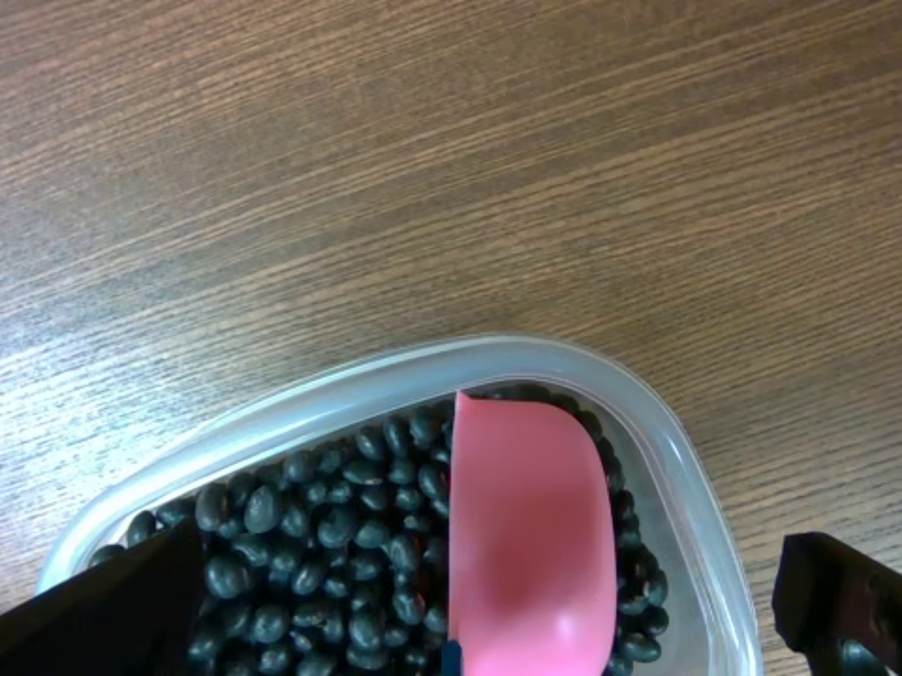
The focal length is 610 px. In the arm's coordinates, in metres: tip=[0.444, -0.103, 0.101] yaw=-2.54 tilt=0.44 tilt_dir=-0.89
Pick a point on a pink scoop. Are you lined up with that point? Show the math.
Pink scoop: at (536, 444)
Where the gripper would land: (505, 505)
Offset right in the picture ~ 0.007 m
Offset up in the picture ~ 0.012 m
Picture right, in the arm's axes = (cos(yaw), sin(yaw)) = (cos(-2.54), sin(-2.54)) = (-0.824, -0.566)
Picture up, in the arm's axes = (-sin(yaw), cos(yaw)) = (0.566, -0.824)
Move = offset right * picture right + offset up * picture up = 0.007 * (-0.824, -0.566) + 0.012 * (0.566, -0.824) = (0.001, -0.014) m
Target = tip + move = (0.444, -0.103) + (0.001, -0.014) = (0.445, -0.117) m
Distance to move = sqrt(0.001**2 + (-0.014)**2) = 0.014 m
Lined up (within 0.02 m)? 0.014 < 0.02, so yes
